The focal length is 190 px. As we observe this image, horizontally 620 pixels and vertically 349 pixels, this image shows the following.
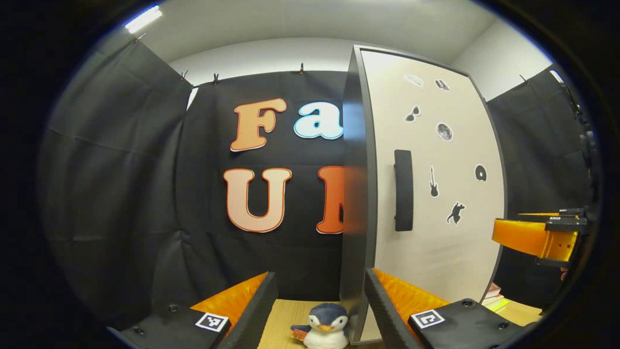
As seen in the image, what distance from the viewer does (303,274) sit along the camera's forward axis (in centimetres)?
70.8

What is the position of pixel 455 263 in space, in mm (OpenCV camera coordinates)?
(324, 219, 278)

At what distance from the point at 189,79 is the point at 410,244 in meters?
1.43

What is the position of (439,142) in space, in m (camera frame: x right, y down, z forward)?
(0.272, -0.082, 0.326)

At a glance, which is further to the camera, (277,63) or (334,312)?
(277,63)

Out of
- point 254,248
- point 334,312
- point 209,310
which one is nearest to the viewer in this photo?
point 209,310

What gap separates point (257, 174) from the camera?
79.9 cm

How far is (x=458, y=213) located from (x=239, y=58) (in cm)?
132.7

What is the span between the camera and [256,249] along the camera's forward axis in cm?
72.4

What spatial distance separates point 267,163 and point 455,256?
2.500ft

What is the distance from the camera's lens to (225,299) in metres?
0.08

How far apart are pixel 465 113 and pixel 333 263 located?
0.79 meters

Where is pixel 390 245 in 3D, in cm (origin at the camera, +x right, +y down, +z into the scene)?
(14.5, 14.2, 29.2)

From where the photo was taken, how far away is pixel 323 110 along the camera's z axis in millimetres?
844

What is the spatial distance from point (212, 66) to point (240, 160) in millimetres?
782

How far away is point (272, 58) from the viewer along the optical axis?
2.972 feet

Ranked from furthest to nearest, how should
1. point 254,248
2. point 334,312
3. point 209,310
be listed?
point 254,248 > point 334,312 > point 209,310

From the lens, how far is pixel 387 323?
6.4cm

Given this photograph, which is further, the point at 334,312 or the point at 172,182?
the point at 172,182

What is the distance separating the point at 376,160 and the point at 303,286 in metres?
0.72

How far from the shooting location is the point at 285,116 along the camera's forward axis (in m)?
0.84

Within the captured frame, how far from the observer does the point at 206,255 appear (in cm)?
71.3
